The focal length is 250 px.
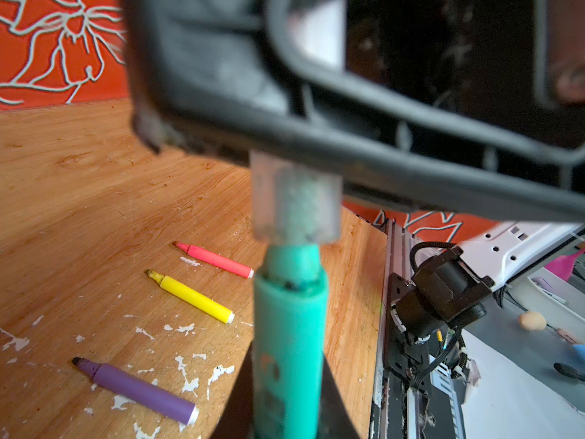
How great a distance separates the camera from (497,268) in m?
0.324

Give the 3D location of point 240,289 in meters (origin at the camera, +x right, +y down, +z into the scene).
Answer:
(-0.074, 0.092, 0.349)

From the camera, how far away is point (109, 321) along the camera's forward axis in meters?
0.256

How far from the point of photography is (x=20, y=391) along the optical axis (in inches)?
7.74

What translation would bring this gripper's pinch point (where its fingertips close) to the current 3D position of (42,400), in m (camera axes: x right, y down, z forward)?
(-0.203, 0.093, 0.103)

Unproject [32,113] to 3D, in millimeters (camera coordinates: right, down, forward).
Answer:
(-466, -177, 408)

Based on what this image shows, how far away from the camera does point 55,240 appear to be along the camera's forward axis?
285mm

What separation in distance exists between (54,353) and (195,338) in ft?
0.411

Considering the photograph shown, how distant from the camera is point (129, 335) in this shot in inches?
10.04

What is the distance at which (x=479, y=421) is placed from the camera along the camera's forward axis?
1.216ft

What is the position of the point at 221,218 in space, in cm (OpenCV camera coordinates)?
(-12.6, -0.3, 42.9)

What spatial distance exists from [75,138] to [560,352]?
41.69 inches

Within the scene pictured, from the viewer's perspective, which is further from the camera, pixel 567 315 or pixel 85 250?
pixel 567 315

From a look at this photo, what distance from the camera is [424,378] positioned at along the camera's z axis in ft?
1.221

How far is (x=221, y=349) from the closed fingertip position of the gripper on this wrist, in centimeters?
22.5

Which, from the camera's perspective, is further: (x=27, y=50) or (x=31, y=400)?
(x=27, y=50)

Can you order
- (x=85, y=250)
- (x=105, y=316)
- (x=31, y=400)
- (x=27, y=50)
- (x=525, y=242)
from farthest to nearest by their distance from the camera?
(x=27, y=50) > (x=525, y=242) > (x=85, y=250) > (x=105, y=316) > (x=31, y=400)

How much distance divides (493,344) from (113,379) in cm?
62.0

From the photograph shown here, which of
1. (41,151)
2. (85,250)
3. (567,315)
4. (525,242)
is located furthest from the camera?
(567,315)

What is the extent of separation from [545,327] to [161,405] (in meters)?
0.826

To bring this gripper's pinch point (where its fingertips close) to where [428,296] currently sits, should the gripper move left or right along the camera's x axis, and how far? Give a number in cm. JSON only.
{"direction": "right", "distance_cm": 19.7}

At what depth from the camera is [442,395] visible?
373 mm

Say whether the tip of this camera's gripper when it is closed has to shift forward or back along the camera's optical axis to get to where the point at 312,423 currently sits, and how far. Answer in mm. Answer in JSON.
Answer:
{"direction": "back", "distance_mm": 39}

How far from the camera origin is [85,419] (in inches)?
8.01

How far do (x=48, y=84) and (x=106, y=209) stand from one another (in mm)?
328

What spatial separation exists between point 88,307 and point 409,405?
40.8 centimetres

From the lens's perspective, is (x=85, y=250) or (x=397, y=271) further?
(x=397, y=271)
